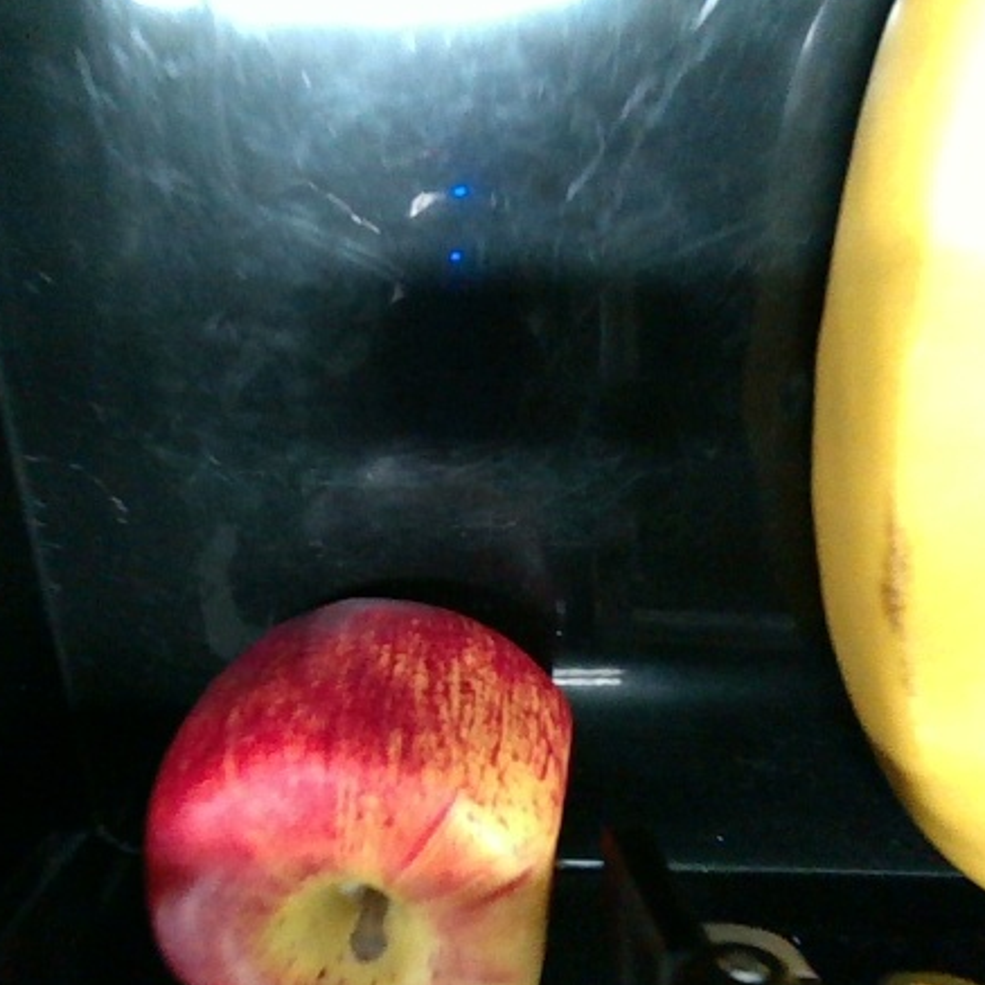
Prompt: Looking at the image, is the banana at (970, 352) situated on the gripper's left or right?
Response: right

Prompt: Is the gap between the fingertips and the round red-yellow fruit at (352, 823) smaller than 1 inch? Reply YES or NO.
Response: NO

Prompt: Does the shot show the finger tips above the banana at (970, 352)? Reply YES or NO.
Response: NO

